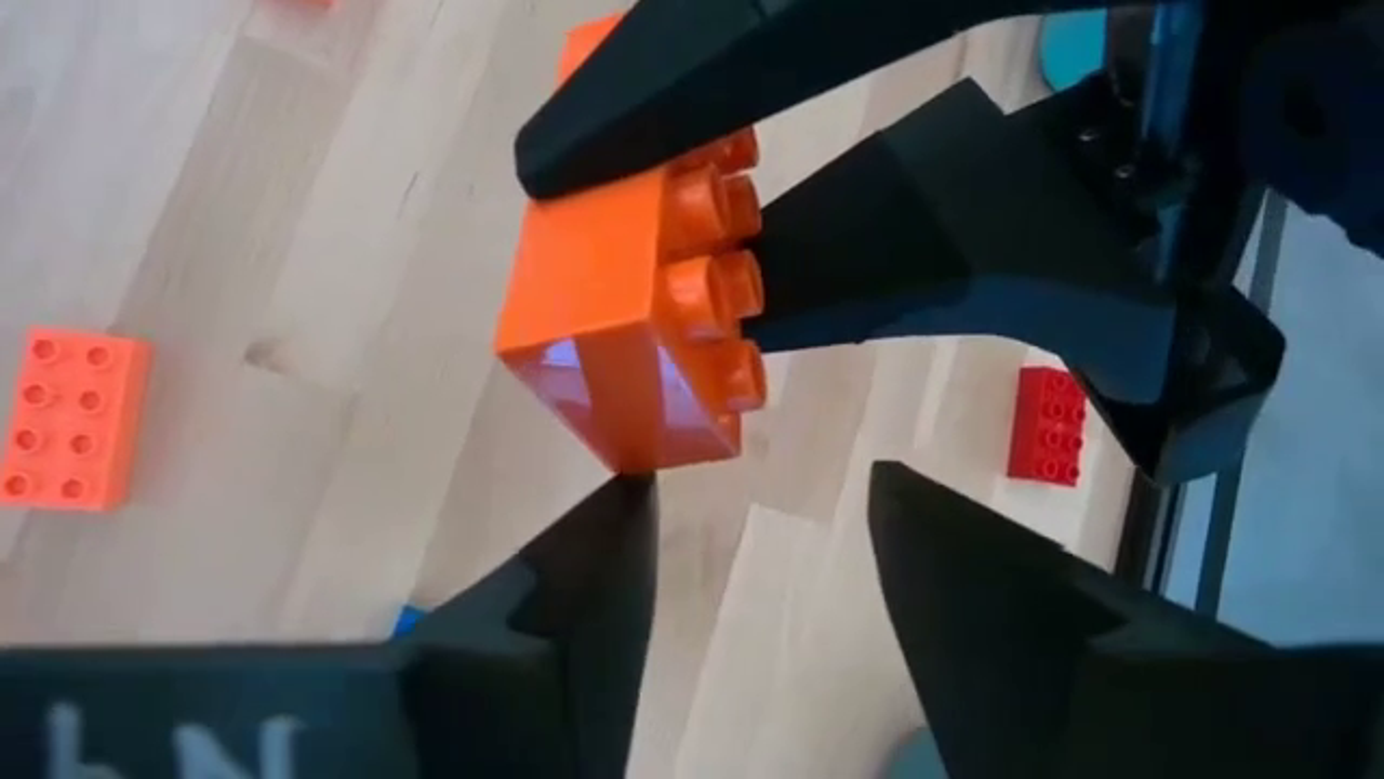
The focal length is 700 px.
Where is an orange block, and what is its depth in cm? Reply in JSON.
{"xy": [83, 368], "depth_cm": 25.3}
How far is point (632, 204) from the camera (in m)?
0.083
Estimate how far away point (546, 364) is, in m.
0.081
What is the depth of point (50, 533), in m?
0.264
